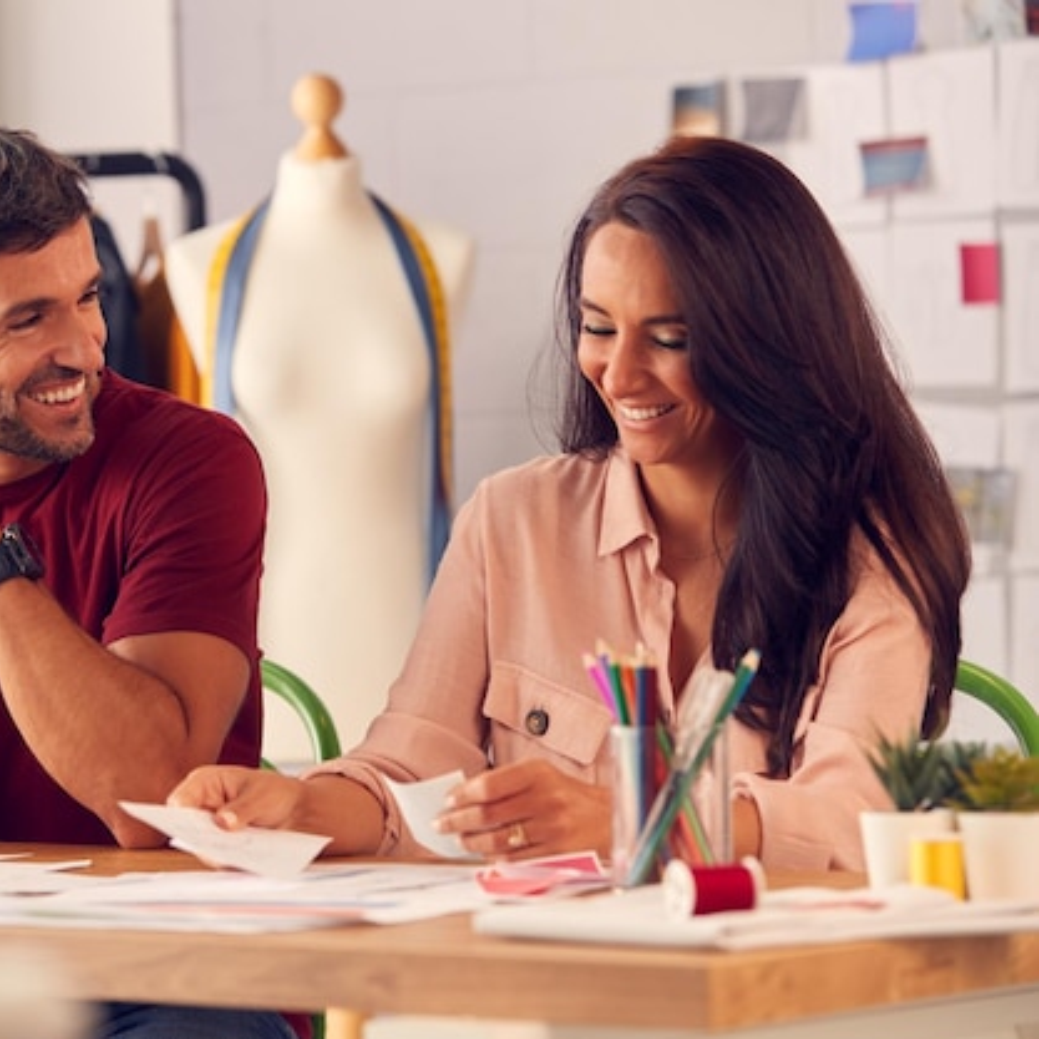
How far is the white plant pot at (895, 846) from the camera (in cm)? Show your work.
Edges: (860, 829), (954, 829)
Real size ≈ 5.7 cm
Size in the image = 954 - 860 = 94 px
Focal length ≈ 3740 px
Distance from the camera = focal length · real size / size in the image = 3740 · 5.7 / 94 = 226.8 cm
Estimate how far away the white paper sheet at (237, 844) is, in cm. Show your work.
Edges: (120, 808), (323, 851)
Real size ≈ 14.4 cm
Size in the image = √((323 - 120)² + (851 - 808)²) = 208 px
Distance from the camera = focal length · real size / size in the image = 3740 · 14.4 / 208 = 258.9 cm
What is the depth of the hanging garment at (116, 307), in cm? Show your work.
Edges: (104, 219), (123, 376)
Real size ≈ 23.1 cm
Size in the image = √((123 - 104)² + (376 - 219)²) = 158 px
Distance from the camera = focal length · real size / size in the image = 3740 · 23.1 / 158 = 546.8 cm
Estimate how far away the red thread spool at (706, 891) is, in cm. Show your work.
Edges: (661, 889), (764, 887)
Real size ≈ 5.7 cm
Size in the image = √((764 - 661)² + (889 - 887)²) = 103 px
Distance from the camera = focal length · real size / size in the image = 3740 · 5.7 / 103 = 207.0 cm
